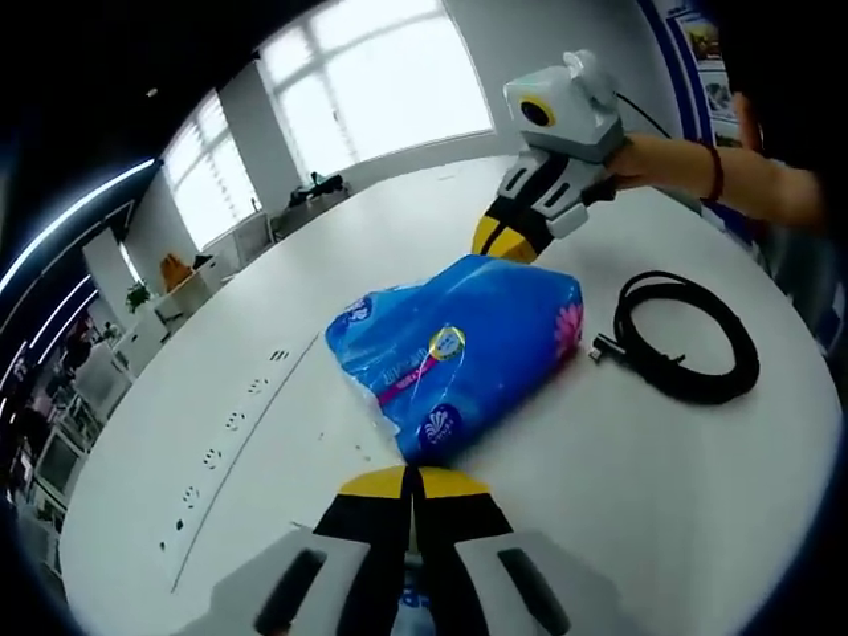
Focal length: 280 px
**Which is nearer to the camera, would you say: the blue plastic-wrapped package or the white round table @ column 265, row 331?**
blue plastic-wrapped package

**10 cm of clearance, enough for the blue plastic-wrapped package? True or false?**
True

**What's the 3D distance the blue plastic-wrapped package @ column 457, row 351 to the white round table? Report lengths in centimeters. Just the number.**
30.2

